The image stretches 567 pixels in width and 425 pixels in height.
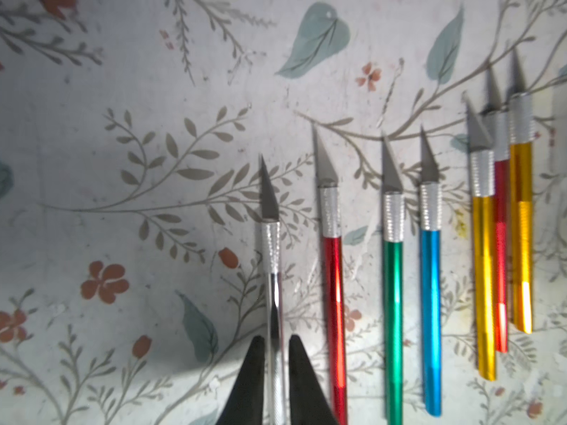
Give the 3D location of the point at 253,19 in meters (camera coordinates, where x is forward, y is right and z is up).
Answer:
(0.089, -0.012, 0.068)

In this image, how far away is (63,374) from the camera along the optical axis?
9.0 centimetres

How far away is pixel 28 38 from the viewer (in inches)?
2.93

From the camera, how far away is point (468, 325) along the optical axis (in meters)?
0.131

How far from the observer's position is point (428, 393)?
0.410 feet

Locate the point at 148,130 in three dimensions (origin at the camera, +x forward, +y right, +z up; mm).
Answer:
(86, -50, 28)

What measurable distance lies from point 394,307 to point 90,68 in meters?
0.150

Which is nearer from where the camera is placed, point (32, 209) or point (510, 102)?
point (32, 209)

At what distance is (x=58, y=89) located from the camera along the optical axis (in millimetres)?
78

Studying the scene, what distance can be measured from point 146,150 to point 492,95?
153 mm

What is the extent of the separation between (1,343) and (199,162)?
0.317 feet

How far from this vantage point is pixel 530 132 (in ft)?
0.377

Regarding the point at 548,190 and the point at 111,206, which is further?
the point at 548,190

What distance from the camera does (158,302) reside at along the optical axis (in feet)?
0.309

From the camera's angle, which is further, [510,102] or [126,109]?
[510,102]

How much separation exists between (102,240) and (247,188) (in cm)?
5.7

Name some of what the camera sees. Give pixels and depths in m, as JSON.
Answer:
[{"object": "green knife", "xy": [393, 294], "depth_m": 0.111}, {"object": "blue knife", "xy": [431, 294], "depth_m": 0.116}, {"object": "thin silver metal carving knife", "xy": [274, 279], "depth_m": 0.103}, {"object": "shiny red knife", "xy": [333, 294], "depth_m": 0.105}, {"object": "outermost gold knife", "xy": [522, 239], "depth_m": 0.124}]

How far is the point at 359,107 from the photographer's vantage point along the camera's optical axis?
10.2 cm
